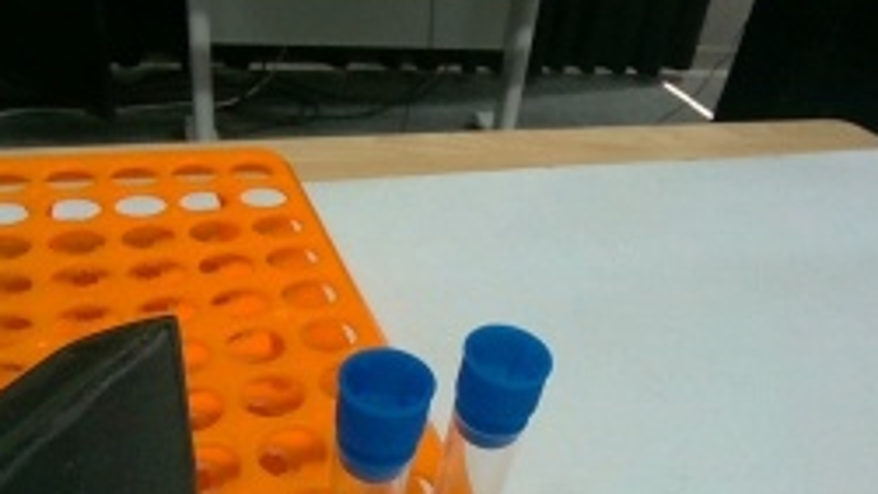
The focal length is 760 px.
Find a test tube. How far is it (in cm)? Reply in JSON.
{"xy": [508, 362], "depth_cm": 13.9}
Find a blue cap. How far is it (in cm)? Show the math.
Location: (386, 380)
Opposite edges: (376, 482), (389, 350)
Apparent size = sqrt((389 - 376)**2 + (482 - 350)**2) = 133 px
Physical size ~ 2.3 cm
Depth = focal length * physical size / apparent size = 760 * 2.3 / 133 = 13.1 cm
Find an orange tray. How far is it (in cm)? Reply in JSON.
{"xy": [92, 239], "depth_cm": 26.2}
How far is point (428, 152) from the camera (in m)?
0.512
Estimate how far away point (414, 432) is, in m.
0.127
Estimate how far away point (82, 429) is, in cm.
6.4
